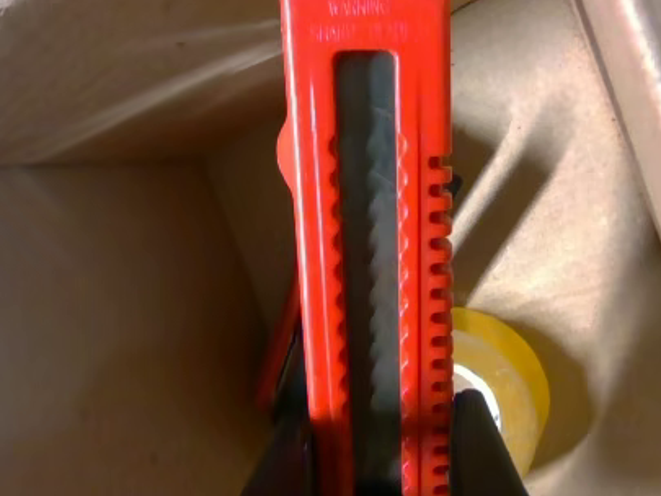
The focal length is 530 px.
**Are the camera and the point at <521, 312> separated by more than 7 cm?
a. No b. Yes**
b.

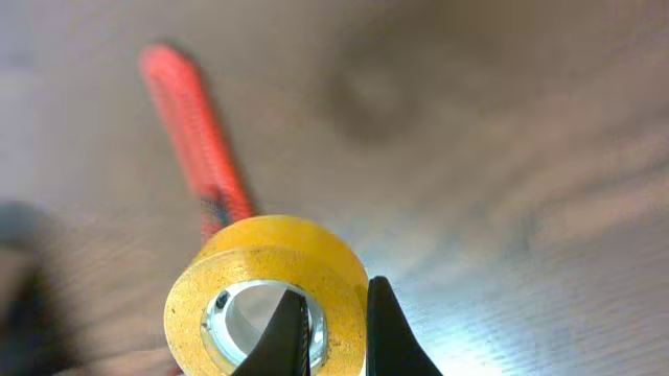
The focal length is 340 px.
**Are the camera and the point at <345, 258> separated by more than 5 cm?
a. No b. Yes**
b.

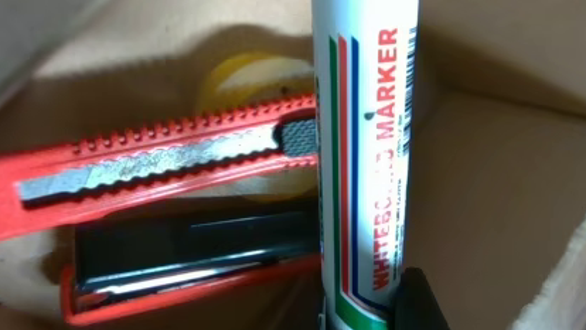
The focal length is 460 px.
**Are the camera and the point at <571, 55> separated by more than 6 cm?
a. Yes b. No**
a.

